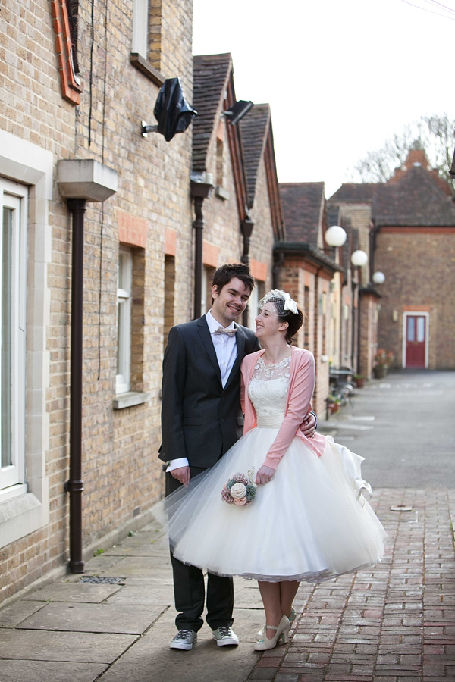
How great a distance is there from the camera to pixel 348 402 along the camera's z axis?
24.6 metres

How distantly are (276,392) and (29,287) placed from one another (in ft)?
7.61

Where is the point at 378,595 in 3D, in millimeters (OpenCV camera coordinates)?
(1066, 1807, 5969)

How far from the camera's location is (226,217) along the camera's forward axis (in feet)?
41.7

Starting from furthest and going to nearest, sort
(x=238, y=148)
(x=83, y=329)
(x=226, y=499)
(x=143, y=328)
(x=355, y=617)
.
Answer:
(x=238, y=148) → (x=143, y=328) → (x=83, y=329) → (x=355, y=617) → (x=226, y=499)

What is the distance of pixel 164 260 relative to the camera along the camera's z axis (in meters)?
9.70

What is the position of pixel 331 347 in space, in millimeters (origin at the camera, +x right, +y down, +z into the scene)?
(3075, 192, 25047)

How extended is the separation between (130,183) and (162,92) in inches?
46.2

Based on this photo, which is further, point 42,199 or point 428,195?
point 428,195

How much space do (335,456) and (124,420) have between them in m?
3.68

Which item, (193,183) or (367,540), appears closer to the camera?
(367,540)

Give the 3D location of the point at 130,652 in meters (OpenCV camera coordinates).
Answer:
(-0.56, 1.78, 4.81)

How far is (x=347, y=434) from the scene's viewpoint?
16.6 m

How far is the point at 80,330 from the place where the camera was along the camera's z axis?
21.9ft

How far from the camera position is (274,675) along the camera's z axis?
172 inches

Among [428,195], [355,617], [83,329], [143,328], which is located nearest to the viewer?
[355,617]

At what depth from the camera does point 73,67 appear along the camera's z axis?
661 centimetres

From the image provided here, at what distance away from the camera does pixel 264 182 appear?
52.6ft

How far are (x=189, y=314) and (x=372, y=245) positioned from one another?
32997 millimetres

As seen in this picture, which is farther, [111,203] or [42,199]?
[111,203]

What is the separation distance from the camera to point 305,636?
5031 millimetres

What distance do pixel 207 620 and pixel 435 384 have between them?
28205 millimetres

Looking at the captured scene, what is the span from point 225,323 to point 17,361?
1.81 meters
